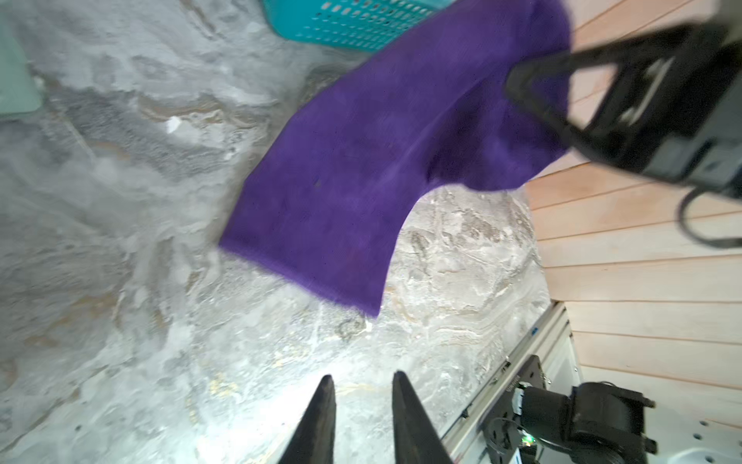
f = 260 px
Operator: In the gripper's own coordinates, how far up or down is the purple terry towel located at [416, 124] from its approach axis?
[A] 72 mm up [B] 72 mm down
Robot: A
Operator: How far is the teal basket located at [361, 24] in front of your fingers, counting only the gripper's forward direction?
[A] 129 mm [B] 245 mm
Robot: B
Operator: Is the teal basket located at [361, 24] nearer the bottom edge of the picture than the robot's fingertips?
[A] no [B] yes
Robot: A
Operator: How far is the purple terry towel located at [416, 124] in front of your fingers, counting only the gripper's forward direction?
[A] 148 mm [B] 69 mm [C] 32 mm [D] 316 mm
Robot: A
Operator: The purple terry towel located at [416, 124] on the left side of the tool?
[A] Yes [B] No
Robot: B
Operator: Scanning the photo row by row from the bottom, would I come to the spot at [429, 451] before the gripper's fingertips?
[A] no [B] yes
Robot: B
